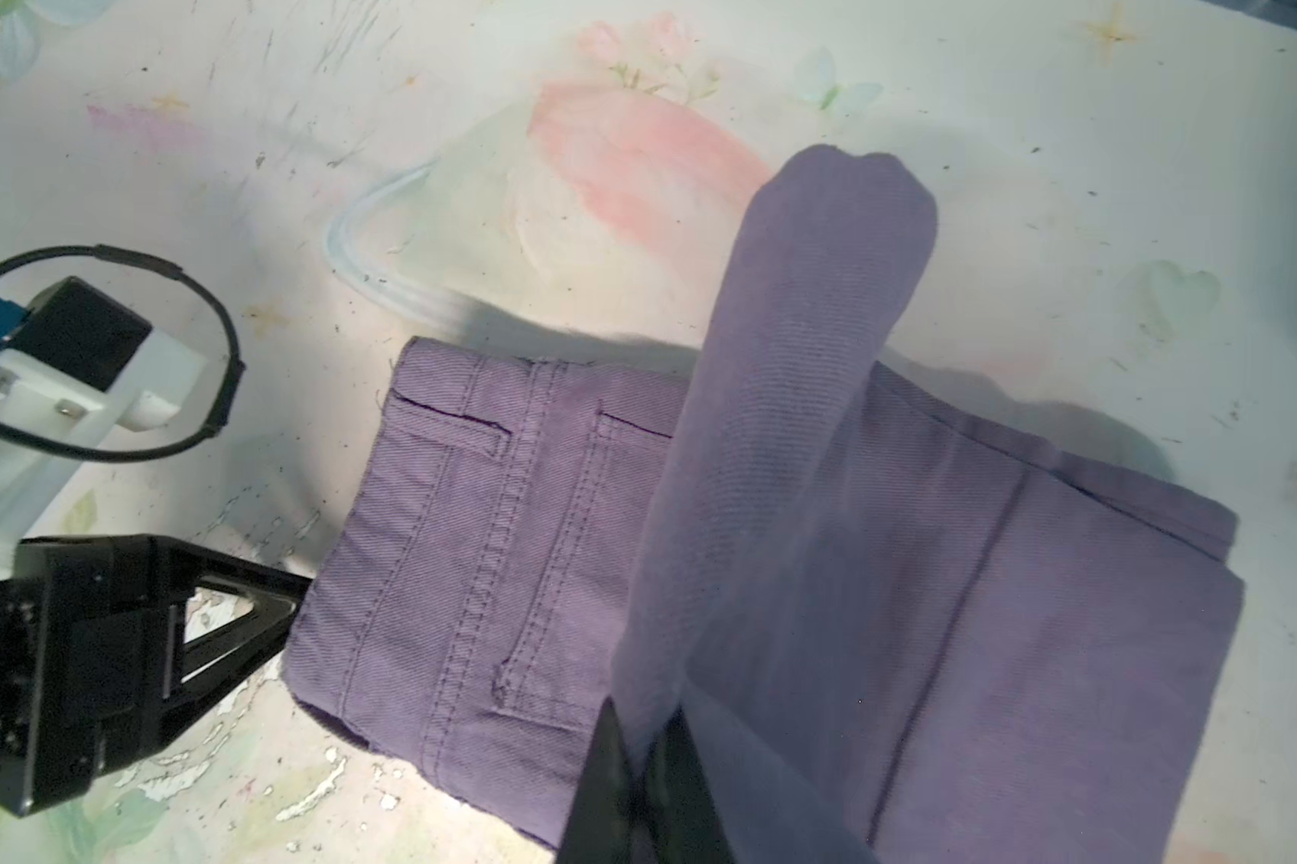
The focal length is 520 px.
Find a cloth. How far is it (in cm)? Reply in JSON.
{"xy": [925, 610], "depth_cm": 21.0}
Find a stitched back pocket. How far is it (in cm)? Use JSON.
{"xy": [554, 674], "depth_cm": 22.0}
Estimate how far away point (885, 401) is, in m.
0.22
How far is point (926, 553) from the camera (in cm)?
21.3
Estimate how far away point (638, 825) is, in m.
0.07
